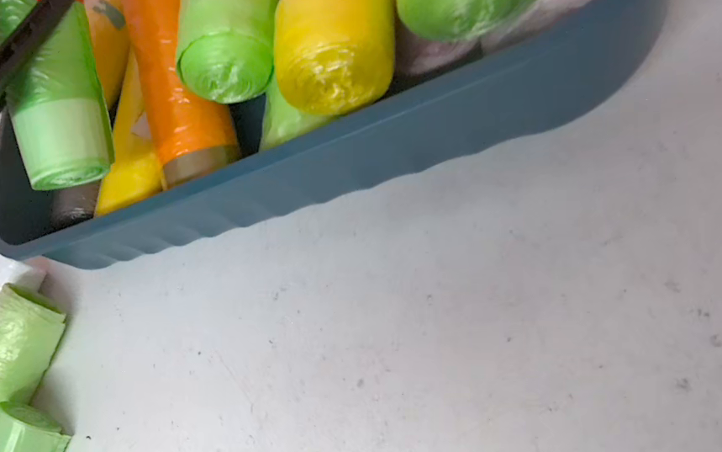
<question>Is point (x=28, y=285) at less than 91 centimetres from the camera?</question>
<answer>yes</answer>
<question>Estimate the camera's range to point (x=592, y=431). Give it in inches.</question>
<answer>8.8 inches</answer>
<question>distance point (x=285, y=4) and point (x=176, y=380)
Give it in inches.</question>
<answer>7.3 inches</answer>
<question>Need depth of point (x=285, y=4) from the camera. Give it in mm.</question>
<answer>240 millimetres</answer>
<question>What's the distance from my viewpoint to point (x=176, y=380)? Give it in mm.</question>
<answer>300 millimetres</answer>
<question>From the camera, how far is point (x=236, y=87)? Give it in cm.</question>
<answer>27.4 centimetres</answer>
